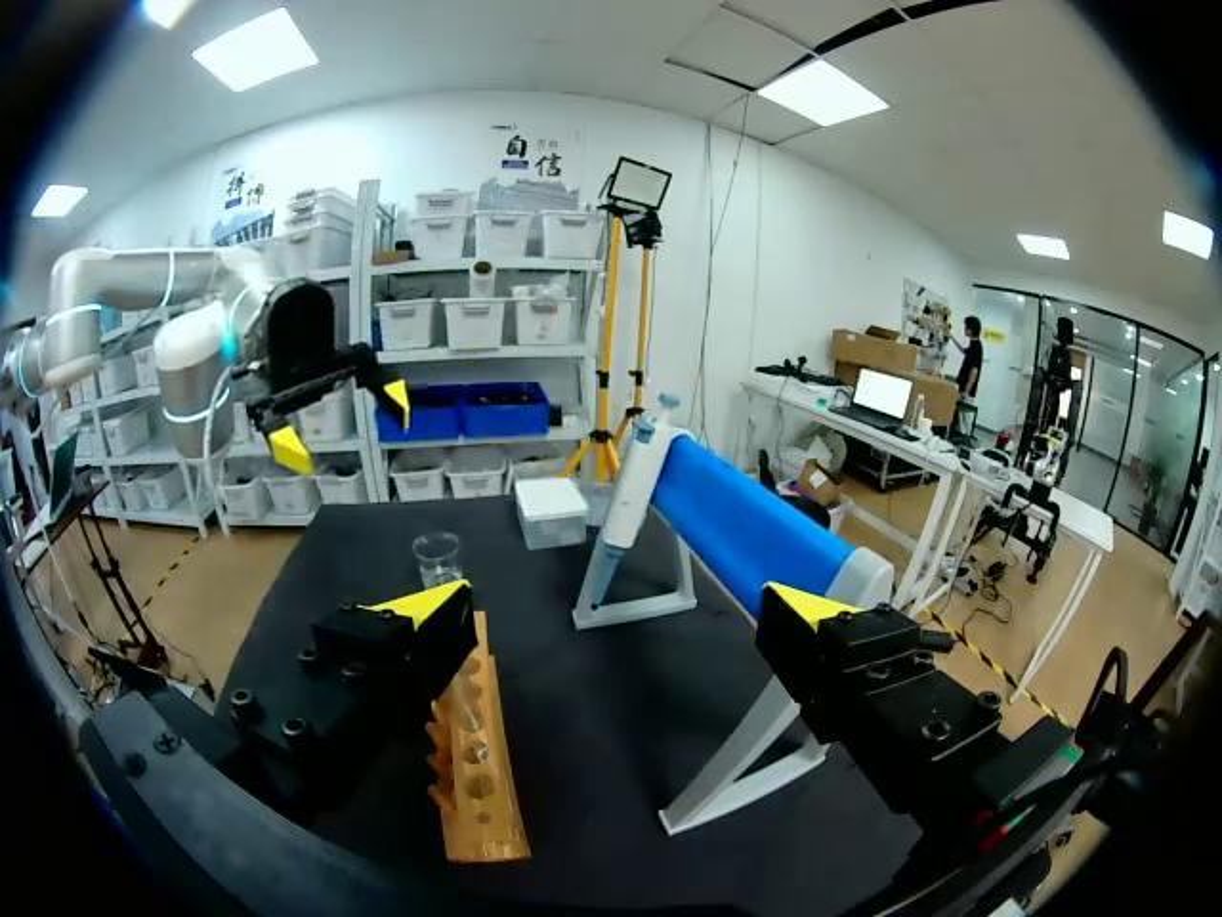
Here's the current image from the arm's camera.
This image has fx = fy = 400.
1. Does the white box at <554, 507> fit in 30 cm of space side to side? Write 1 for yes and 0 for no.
1
